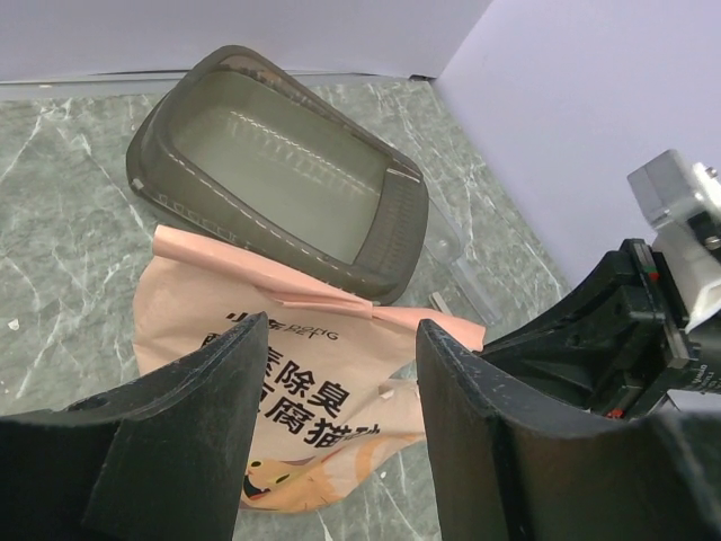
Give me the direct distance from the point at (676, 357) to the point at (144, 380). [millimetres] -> 232 millimetres
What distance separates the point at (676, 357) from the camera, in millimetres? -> 211 millimetres
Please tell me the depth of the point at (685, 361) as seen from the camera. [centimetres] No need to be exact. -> 21 centimetres
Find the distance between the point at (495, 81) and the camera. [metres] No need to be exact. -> 0.85 metres
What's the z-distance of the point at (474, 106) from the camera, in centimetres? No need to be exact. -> 90 centimetres
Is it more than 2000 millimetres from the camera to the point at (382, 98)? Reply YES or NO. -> NO
